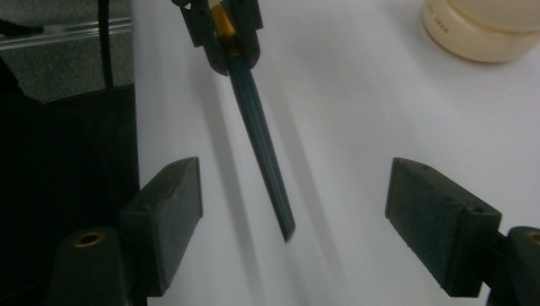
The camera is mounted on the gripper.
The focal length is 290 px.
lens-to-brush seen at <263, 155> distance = 6.0 in
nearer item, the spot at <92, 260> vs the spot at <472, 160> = the spot at <92, 260>
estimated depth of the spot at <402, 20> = 11.1 in
